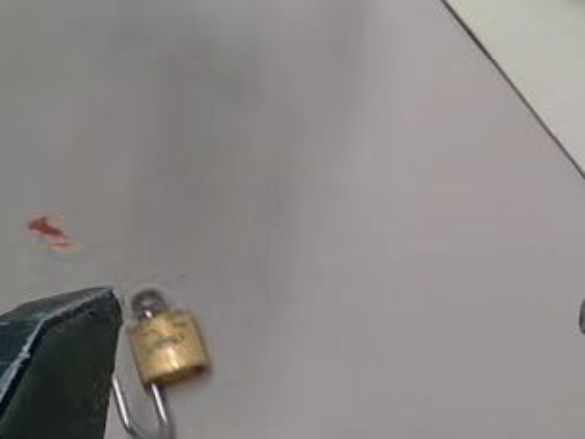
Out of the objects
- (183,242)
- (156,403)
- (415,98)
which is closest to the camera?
(156,403)

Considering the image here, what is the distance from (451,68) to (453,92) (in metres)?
0.017

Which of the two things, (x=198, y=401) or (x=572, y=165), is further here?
(x=572, y=165)

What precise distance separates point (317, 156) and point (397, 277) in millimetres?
67

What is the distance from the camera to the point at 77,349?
85mm

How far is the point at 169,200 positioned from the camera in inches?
11.98

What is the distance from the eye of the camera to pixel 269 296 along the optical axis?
10.97 inches

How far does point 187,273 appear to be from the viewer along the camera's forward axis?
283 mm

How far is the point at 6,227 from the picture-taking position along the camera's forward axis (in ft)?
0.960

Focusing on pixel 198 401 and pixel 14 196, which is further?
pixel 14 196

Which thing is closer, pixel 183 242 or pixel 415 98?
pixel 183 242

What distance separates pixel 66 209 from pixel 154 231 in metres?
0.037

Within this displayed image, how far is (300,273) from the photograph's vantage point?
28.5 centimetres

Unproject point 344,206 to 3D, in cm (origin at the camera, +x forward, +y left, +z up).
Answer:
(30.7, -2.1, 0.5)

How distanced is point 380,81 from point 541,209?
0.316ft

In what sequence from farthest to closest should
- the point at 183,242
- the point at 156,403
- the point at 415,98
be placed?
the point at 415,98
the point at 183,242
the point at 156,403

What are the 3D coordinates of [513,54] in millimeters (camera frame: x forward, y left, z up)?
(366, -105, 79)

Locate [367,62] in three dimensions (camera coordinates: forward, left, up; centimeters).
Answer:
(36.1, -3.5, 7.4)

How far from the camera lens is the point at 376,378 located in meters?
0.259

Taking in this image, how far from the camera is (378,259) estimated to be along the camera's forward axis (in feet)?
0.954

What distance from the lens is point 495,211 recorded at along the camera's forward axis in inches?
12.17

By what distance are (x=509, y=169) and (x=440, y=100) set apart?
48 millimetres
